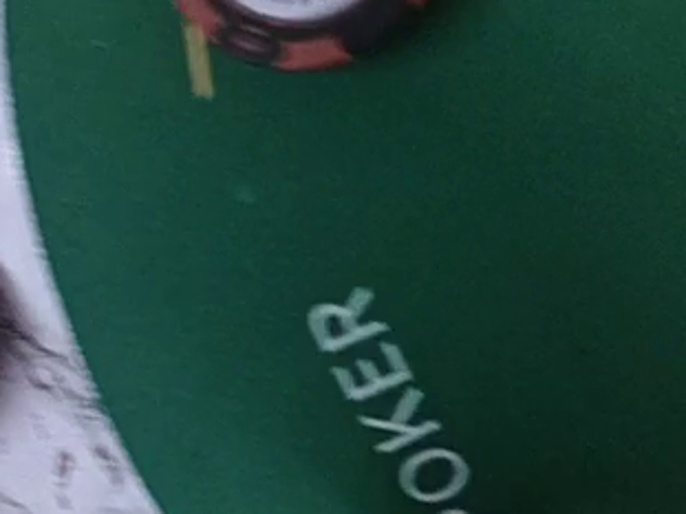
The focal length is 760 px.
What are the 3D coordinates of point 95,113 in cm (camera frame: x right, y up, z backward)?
(-4.2, 2.4, -12.3)

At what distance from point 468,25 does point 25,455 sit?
113mm

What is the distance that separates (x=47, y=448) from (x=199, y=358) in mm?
40

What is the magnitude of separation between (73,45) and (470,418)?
9.1 centimetres

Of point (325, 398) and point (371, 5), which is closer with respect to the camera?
point (371, 5)

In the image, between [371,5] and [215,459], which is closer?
[371,5]

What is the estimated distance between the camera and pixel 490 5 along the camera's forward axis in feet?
0.354

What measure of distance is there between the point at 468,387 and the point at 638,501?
34mm

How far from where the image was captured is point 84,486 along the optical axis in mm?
135

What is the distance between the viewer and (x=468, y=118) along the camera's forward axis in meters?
0.111

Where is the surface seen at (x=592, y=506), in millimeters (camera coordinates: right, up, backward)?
(40, -40, -114)

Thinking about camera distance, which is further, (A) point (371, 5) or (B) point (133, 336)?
(B) point (133, 336)

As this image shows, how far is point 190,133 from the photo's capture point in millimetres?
120

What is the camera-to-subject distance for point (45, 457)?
0.136 metres

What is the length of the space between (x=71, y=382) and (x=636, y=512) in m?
0.102

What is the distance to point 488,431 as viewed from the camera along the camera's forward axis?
11.6cm

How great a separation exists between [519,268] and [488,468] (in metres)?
0.033

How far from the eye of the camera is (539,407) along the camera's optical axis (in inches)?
4.49

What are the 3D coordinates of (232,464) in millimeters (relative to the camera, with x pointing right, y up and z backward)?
(-19, -35, -126)

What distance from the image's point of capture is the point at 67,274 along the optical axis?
0.128m

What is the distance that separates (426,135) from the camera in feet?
0.369
